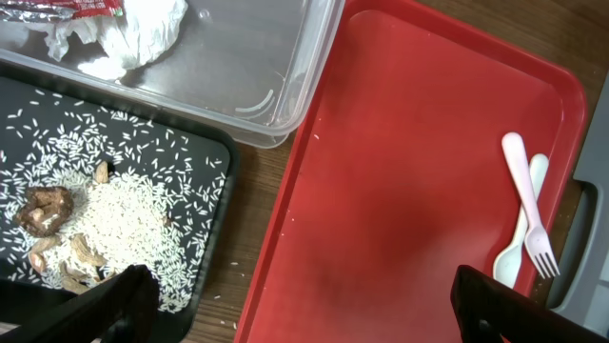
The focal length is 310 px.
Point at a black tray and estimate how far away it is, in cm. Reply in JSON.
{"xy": [26, 299], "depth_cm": 25.6}
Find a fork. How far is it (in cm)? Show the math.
Position in the image: (536, 239)
Opposite edges: (507, 133), (547, 276)
Apparent span = sqrt((547 - 507)^2 + (276 - 133)^2) = 148 px
True span ≈ 16.3 cm
Depth = focal length * true span / apparent span = 310 * 16.3 / 148 = 34.1 cm
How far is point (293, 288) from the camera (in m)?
0.30
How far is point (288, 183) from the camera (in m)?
0.29
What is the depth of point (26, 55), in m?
0.24
